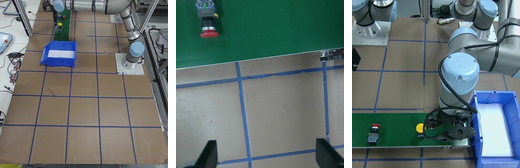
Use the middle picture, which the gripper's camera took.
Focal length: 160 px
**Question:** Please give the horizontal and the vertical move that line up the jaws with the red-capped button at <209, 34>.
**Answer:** 4.2 inches to the left and 5.6 inches up

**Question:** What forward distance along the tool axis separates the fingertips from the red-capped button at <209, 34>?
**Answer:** 7.8 inches

